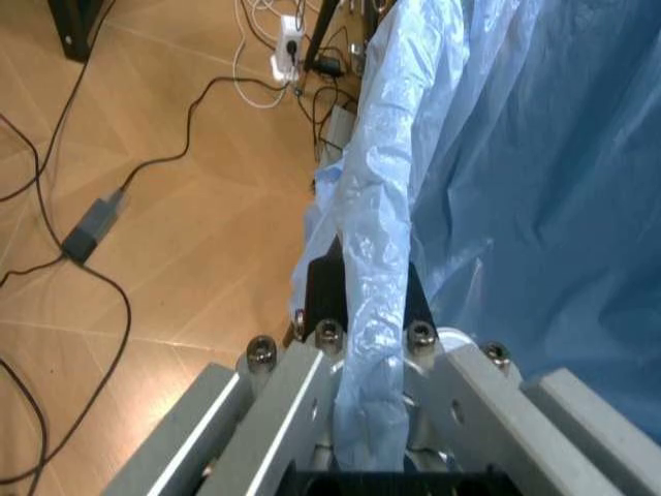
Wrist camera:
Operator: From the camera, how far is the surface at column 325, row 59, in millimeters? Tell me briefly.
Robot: Roughly 1343 mm.
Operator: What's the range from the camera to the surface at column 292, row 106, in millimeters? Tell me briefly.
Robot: Approximately 1238 mm.
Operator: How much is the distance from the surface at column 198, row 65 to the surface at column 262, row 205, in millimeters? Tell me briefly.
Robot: About 471 mm apart.
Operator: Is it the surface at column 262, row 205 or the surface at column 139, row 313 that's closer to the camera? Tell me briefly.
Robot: The nearer one is the surface at column 139, row 313.
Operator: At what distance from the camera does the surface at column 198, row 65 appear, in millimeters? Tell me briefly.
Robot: It's 1169 mm away.
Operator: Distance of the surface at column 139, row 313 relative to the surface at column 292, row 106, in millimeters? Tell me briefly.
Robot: They're about 740 mm apart.
